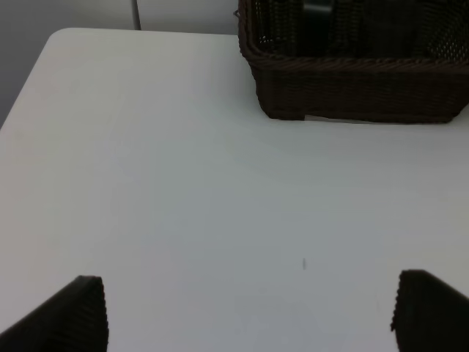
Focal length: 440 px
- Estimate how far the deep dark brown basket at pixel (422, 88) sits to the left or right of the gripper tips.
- Right by 19.6 cm
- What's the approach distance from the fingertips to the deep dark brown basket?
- 37.8 cm
